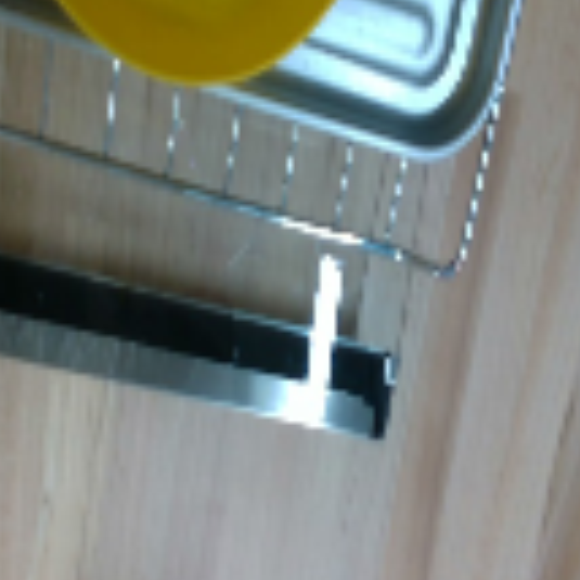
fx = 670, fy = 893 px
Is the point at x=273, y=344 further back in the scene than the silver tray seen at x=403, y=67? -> Yes.
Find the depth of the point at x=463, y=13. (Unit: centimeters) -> 26.5
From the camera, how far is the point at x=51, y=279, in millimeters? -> 299
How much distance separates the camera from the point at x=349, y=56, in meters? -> 0.263
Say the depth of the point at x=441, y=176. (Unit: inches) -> 12.1
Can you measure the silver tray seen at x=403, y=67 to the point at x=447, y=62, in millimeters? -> 18
